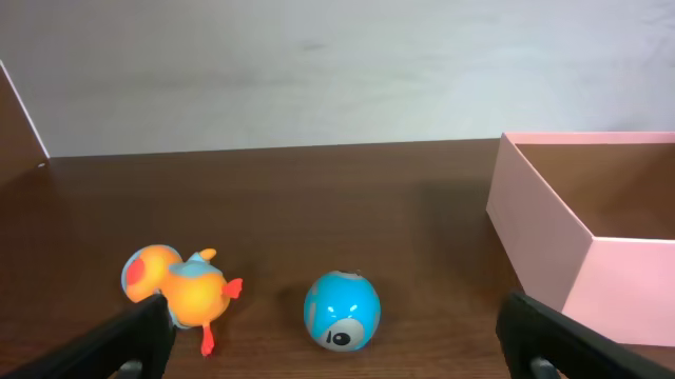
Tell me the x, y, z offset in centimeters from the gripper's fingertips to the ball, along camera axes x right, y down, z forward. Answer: (0.3, 4.5, 14.8)
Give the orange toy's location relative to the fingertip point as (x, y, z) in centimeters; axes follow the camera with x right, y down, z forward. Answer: (-11.7, 4.1, 17.7)
